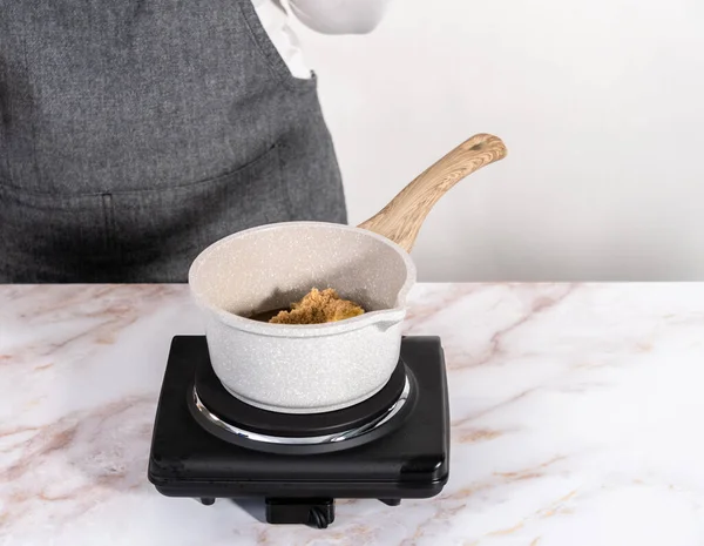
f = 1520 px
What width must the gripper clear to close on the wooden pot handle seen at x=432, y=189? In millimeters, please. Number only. 25
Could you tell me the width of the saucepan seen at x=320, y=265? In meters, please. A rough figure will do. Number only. 0.16
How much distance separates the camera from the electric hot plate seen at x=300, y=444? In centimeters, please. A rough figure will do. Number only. 112
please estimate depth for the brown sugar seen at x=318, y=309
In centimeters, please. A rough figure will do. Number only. 119
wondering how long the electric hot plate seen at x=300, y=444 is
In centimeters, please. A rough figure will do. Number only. 22
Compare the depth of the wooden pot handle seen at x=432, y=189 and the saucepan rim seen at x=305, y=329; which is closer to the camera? saucepan rim
